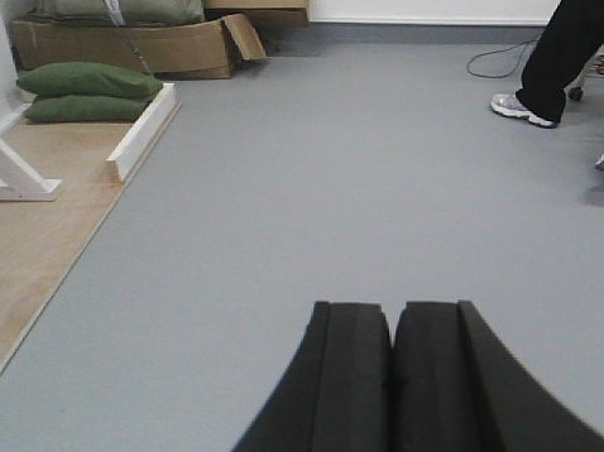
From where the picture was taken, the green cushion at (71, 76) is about 228 centimeters away.
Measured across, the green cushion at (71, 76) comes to 12 centimeters.
